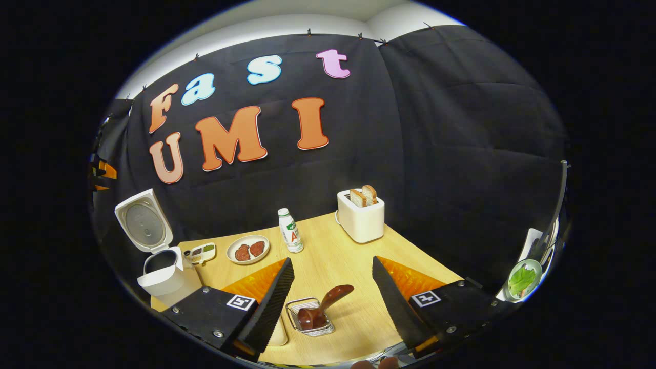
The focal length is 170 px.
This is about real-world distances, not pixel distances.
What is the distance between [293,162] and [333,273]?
0.627 m

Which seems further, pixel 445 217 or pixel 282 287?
pixel 445 217

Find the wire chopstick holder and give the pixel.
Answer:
(320, 332)

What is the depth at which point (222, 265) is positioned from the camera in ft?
1.689

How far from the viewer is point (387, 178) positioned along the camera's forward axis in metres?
0.997

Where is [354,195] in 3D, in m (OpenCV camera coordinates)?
(0.090, 0.031, 0.603)

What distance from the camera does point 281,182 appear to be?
0.849m

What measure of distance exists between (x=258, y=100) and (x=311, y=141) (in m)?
0.384

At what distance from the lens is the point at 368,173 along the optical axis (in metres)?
0.955

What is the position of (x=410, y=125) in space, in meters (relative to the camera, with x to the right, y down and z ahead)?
(0.514, -0.451, 0.900)

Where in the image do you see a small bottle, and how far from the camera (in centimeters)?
(290, 230), 55.4 centimeters

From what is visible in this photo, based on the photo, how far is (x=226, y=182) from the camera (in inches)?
29.71

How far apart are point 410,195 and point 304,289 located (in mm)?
920

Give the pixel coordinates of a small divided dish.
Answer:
[201, 252]

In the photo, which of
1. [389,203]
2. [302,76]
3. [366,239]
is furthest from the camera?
[389,203]

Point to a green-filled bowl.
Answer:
(523,279)

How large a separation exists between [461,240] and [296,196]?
99.5cm

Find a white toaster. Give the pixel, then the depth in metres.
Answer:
[361, 218], 0.538 metres

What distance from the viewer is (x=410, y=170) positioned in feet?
3.243

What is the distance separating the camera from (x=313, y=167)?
2.846ft

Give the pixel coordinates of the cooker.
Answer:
(164, 271)

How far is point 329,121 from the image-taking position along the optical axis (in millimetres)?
818
